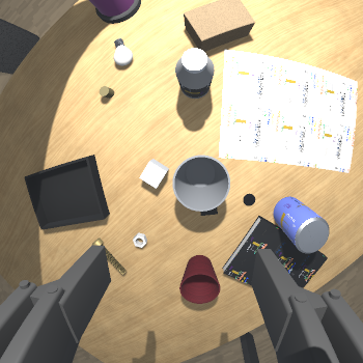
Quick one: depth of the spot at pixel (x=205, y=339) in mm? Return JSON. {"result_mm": 515}
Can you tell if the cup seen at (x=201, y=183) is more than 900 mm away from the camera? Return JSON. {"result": false}
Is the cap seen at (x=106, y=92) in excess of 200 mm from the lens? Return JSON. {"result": true}
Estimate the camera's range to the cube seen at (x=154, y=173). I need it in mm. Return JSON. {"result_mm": 385}
